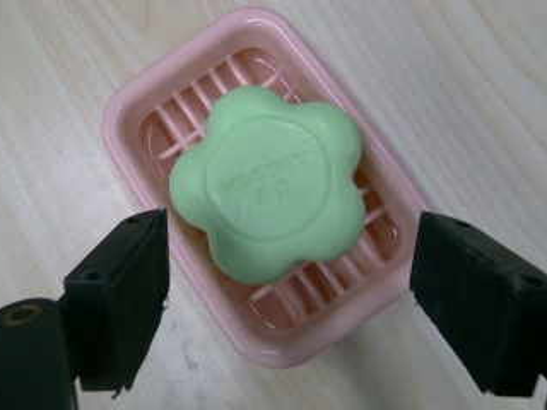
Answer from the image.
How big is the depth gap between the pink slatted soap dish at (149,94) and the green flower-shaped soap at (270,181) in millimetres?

27

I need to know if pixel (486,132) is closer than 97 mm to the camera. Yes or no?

No

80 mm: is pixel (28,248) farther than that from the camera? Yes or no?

Yes

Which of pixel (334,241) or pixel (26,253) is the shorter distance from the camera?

pixel (334,241)

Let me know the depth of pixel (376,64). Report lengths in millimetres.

169

